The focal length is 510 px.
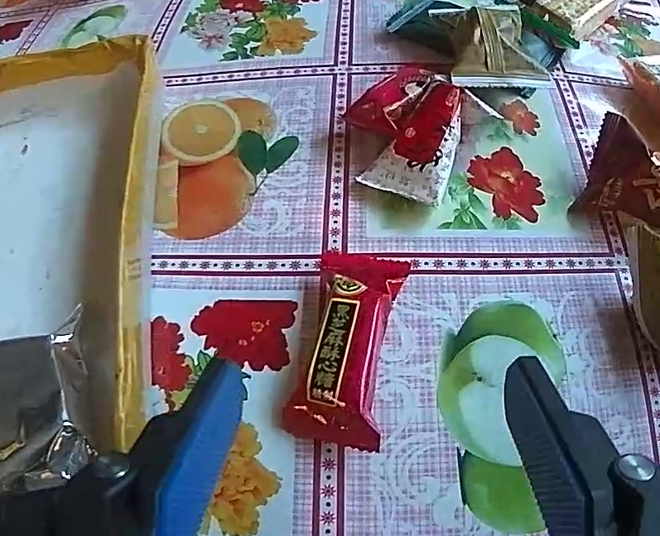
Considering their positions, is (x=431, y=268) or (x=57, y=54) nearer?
(x=431, y=268)

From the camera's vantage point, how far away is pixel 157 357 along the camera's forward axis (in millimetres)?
182

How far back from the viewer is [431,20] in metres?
0.26

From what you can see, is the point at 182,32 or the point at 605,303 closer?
the point at 605,303

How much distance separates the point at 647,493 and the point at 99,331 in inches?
7.35

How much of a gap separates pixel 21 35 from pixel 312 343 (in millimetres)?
339

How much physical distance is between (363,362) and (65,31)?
1.065ft

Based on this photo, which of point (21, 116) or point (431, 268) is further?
point (21, 116)

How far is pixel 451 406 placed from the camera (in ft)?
0.54

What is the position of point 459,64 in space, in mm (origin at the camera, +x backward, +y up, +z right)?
(-215, 93, 58)

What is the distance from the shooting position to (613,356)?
0.17 meters

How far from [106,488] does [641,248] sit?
0.19 m

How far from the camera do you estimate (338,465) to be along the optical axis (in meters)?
0.16

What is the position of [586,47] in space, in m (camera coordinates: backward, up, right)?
(-0.260, 0.133, 0.154)

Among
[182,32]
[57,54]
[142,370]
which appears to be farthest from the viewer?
[182,32]

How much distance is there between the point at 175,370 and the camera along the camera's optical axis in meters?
0.18

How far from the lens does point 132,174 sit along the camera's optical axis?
17.8cm

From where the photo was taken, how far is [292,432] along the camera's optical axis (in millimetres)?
163

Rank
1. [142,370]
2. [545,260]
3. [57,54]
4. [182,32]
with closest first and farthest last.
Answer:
[142,370], [545,260], [57,54], [182,32]

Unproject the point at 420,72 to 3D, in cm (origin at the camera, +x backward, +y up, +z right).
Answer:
(-23.0, 9.4, 4.3)

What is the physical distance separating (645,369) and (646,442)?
29mm

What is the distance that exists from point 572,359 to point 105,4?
38.2 centimetres

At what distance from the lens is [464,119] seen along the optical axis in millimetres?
209
